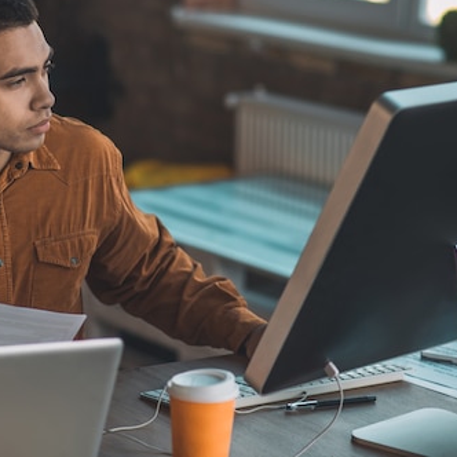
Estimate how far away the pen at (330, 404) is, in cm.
299.1
